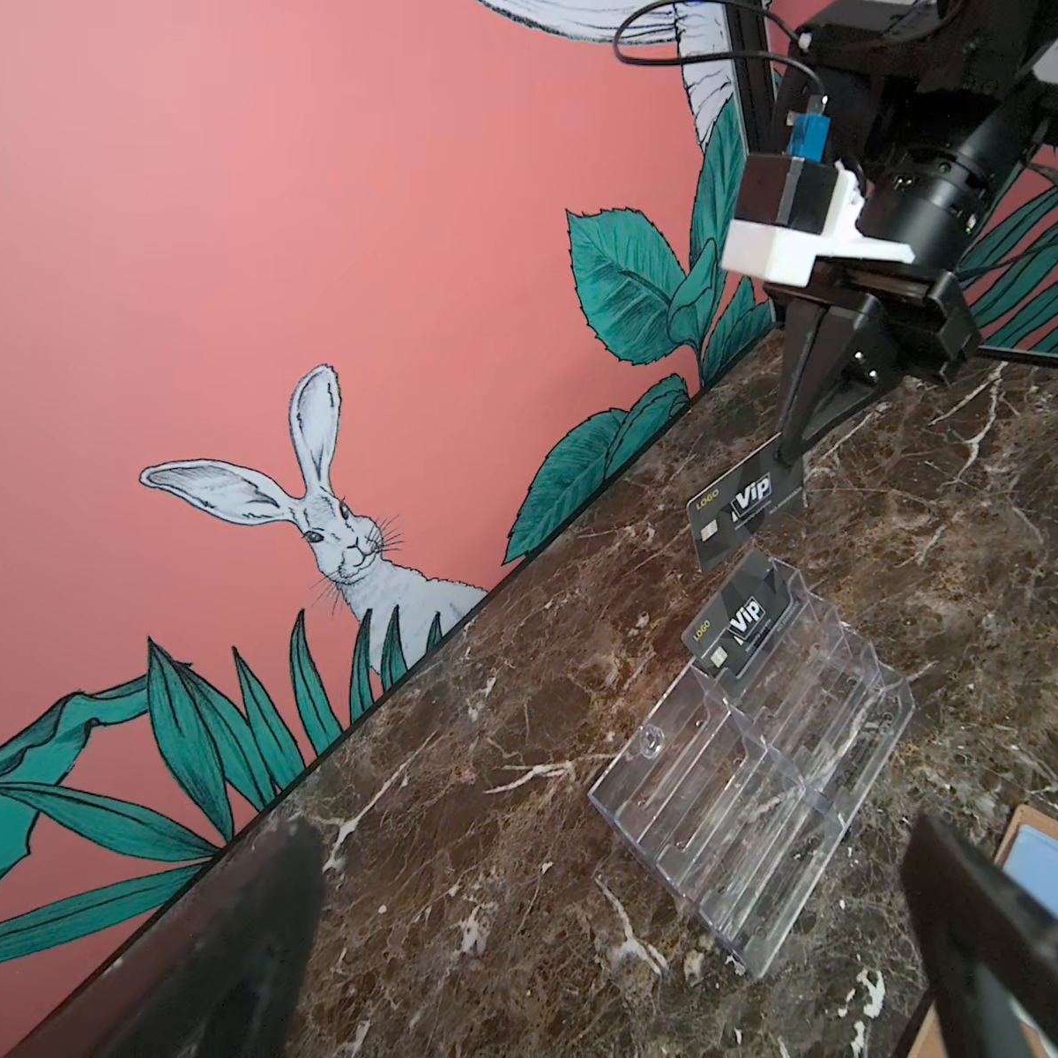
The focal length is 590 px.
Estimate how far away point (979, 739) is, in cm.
39.4
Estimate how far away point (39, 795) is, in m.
0.467
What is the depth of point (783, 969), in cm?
34.6
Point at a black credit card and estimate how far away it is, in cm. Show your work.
Pixel: (761, 482)
Edges: (693, 540), (798, 460)
Size in the image = sqrt((798 - 693)^2 + (540 - 460)^2) = 132 px
Actual size ≈ 7.9 cm
Distance = focal length * actual size / size in the image = 590 * 7.9 / 132 = 35.3 cm
